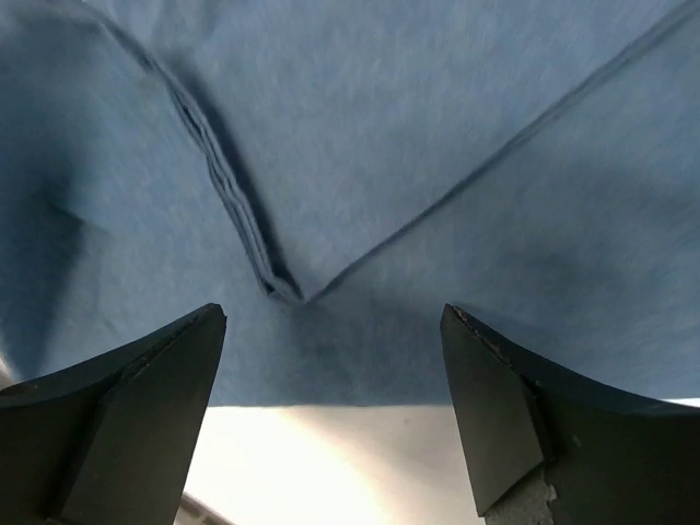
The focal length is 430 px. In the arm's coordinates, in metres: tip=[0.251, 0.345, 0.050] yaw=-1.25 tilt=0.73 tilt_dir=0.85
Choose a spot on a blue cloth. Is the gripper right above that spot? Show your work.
Blue cloth: pixel (383, 163)
Going straight down, the gripper lands at: (365, 291)
Error right in the picture ≈ 0.008 m
Error up in the picture ≈ 0.051 m
Picture right, in the arm's axes = (cos(yaw), sin(yaw)) = (cos(-1.25), sin(-1.25)) = (0.315, -0.949)
Picture up, in the arm's axes = (-sin(yaw), cos(yaw)) = (0.949, 0.315)
Move = error right · picture right + error up · picture up = 0.008 · (0.315, -0.949) + 0.051 · (0.949, 0.315) = (0.051, 0.008) m
Target = tip + move = (0.251, 0.345) + (0.051, 0.008) = (0.302, 0.353) m
Distance to move = √(0.051² + 0.008²) = 0.052 m
Lined up (within 0.02 m)? 0.052 ≥ 0.02, so no
